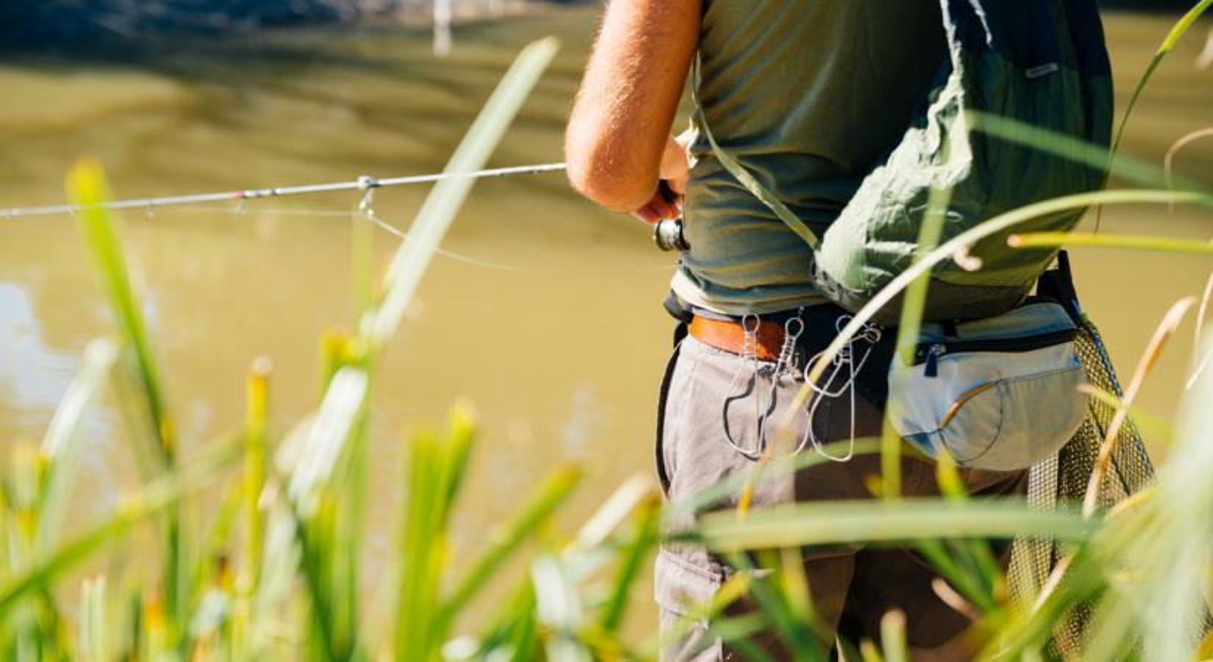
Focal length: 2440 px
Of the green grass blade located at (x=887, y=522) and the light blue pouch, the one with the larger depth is the light blue pouch.
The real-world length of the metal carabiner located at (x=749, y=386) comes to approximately 0.15 meters.
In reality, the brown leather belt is 0.04 meters wide.
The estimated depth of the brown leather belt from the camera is 2.57 meters.
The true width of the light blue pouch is 0.20 meters.
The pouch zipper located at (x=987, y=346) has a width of 0.01 meters.
